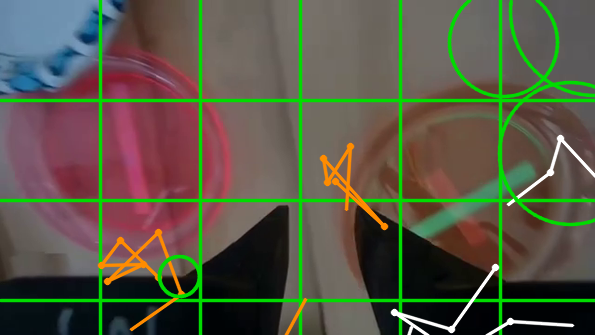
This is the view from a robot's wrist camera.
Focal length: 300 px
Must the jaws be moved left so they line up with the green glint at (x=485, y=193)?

no

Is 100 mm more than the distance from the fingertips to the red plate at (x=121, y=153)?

no

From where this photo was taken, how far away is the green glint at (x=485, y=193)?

193 mm

